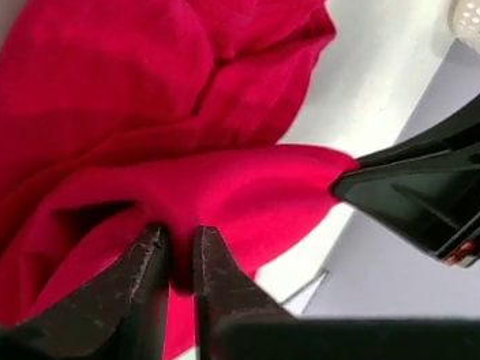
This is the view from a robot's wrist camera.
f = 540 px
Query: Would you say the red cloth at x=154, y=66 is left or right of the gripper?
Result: left
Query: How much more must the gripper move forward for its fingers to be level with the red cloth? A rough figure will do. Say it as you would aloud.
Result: eight centimetres
